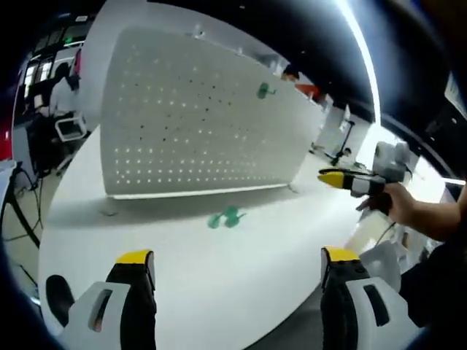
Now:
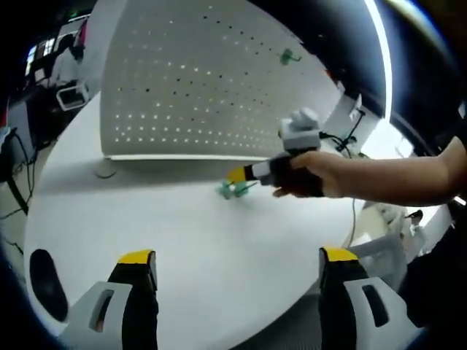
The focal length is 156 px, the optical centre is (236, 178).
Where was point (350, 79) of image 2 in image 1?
[338, 90]
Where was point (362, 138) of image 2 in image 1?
[355, 147]
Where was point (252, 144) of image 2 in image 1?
[240, 176]
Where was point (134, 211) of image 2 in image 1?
[139, 245]
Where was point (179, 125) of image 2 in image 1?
[171, 167]
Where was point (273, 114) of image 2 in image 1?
[258, 145]
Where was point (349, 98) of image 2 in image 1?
[339, 109]
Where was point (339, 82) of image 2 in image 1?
[327, 95]
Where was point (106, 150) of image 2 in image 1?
[109, 190]
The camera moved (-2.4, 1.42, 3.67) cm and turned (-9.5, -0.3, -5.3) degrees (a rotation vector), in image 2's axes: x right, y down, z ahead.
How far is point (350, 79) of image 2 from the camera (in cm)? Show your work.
In image 1: (338, 90)
Lens distortion: too large to triangulate
Estimated depth ≈ 292.0 cm
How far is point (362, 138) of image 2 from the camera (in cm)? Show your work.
In image 1: (355, 147)
Lens distortion: too large to triangulate
Estimated depth ≈ 362.4 cm
